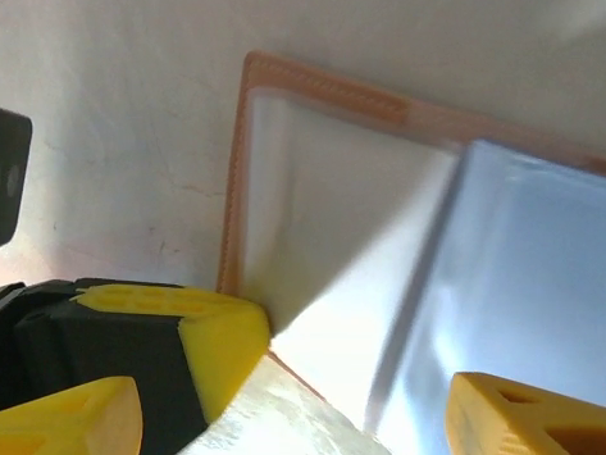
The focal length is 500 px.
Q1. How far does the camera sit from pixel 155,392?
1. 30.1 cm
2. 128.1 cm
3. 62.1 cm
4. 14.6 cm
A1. 4

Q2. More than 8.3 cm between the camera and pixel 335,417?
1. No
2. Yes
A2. 2

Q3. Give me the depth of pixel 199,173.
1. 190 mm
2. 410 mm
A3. 1

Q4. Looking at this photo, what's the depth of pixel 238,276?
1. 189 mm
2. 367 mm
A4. 1

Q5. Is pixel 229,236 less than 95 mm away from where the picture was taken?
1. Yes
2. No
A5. 2

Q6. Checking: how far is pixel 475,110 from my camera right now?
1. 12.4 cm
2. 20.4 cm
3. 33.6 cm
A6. 1

